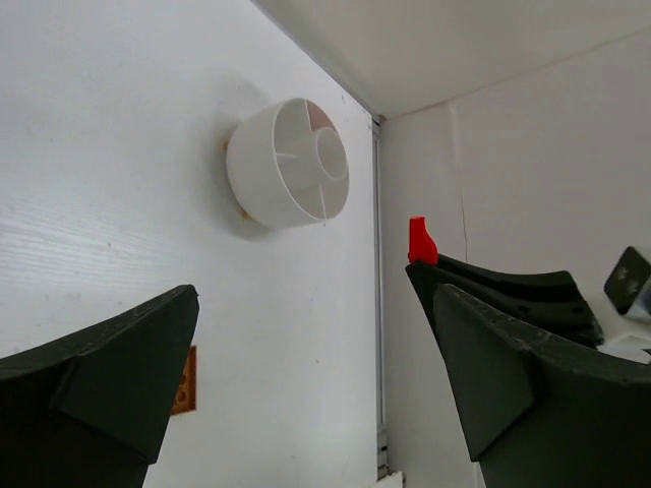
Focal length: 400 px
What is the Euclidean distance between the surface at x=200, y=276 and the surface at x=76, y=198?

142 millimeters

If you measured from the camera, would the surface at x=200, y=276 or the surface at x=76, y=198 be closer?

the surface at x=76, y=198

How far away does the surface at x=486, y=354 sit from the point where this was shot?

101 millimeters

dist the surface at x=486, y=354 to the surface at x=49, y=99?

389 millimeters

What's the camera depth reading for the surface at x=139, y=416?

106 millimeters

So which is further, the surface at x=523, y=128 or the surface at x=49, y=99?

the surface at x=523, y=128

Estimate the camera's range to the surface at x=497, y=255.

717 millimeters

